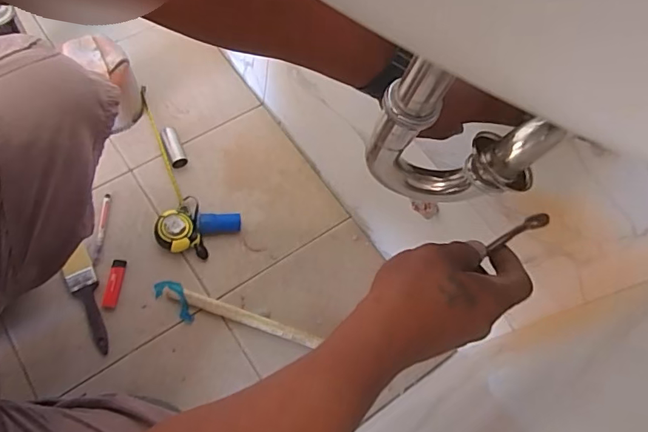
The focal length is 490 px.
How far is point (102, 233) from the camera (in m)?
0.861
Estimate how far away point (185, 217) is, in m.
0.883
